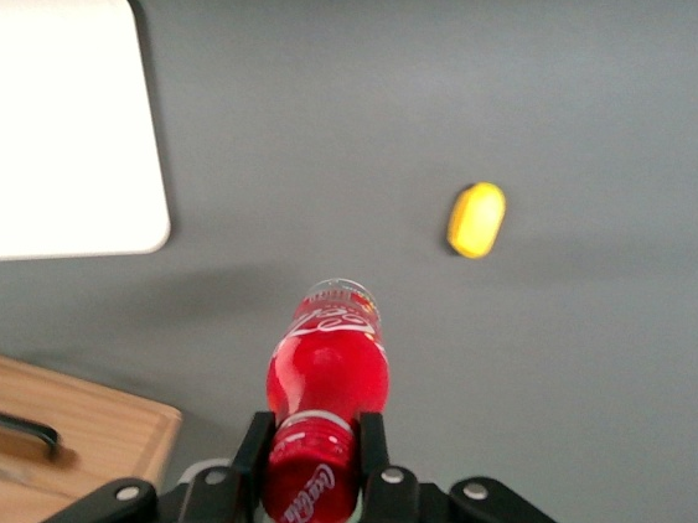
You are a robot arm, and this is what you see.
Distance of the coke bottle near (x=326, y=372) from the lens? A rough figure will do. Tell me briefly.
About 17 cm from the camera.

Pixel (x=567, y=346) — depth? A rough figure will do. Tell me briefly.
62 cm, roughly.

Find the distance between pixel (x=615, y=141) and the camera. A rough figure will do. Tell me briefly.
Somewhere near 53 cm.

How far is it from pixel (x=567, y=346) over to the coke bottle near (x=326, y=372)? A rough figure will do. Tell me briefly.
I get 53 cm.

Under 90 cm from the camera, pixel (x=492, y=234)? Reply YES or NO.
YES

